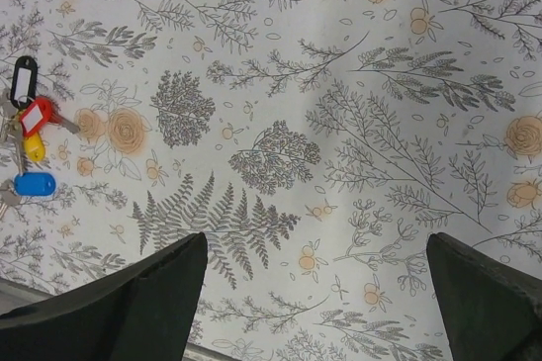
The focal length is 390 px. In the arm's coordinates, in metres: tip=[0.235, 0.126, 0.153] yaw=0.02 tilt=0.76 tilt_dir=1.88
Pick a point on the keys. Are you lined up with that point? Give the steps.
Keys: pixel (25, 123)
Spot straight below the gripper: (372, 187)
Offset right in the picture ≈ -0.321 m
Offset up in the picture ≈ 0.050 m
Picture right, in the arm's axes = (cos(yaw), sin(yaw)) = (cos(0.02), sin(0.02)) = (1.000, 0.020)
Picture up, in the arm's axes = (-sin(yaw), cos(yaw)) = (-0.020, 1.000)
Move = offset right · picture right + offset up · picture up = -0.321 · (1.000, 0.020) + 0.050 · (-0.020, 1.000) = (-0.322, 0.044) m
New position = tip + move = (0.235, 0.126) + (-0.322, 0.044) = (-0.087, 0.170) m
Length of the move = √((-0.322)² + 0.044²) = 0.325 m
Lined up (within 0.02 m)? 0.325 ≥ 0.02, so no
